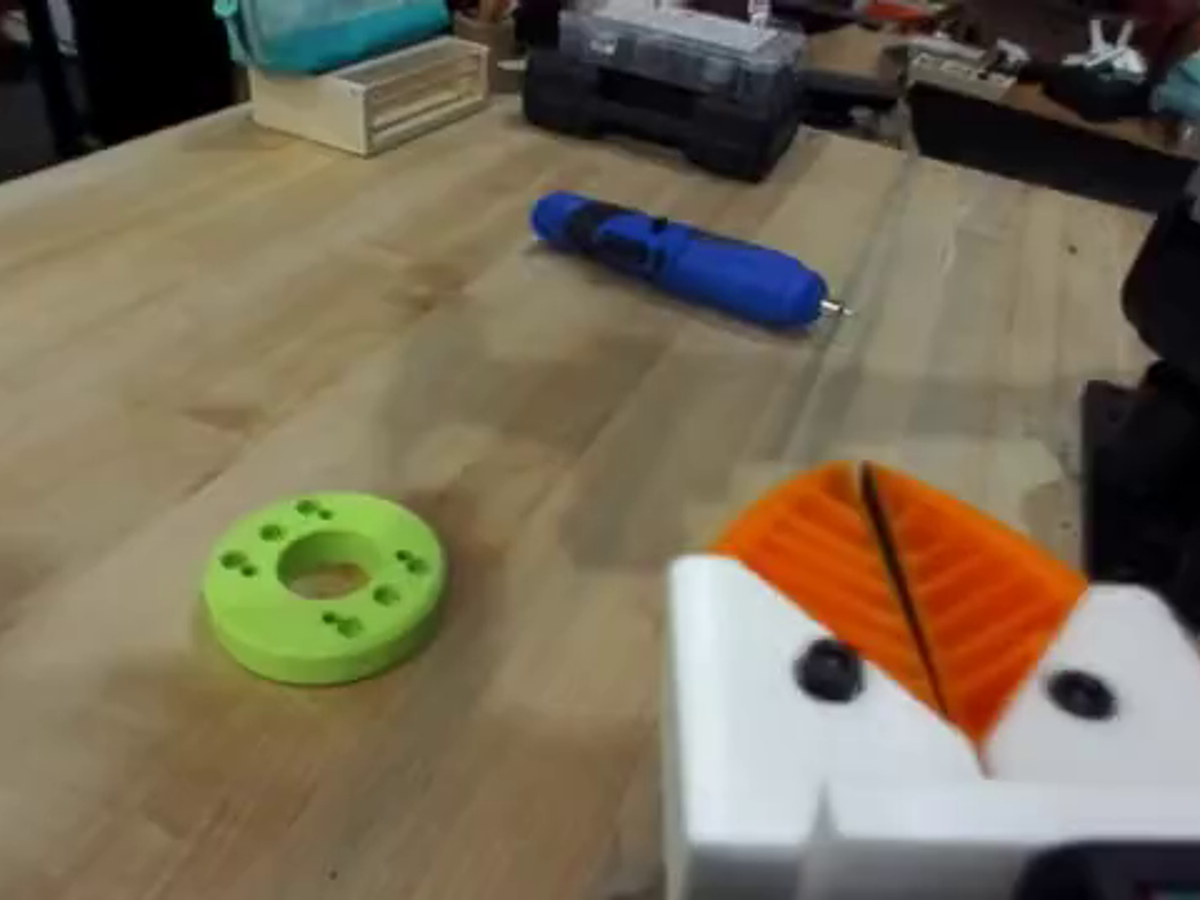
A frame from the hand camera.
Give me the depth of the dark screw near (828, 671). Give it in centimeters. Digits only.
11.0
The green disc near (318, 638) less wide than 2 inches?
No.
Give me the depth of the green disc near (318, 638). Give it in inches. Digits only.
12.7
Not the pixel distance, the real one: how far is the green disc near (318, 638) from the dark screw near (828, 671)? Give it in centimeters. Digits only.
25.5
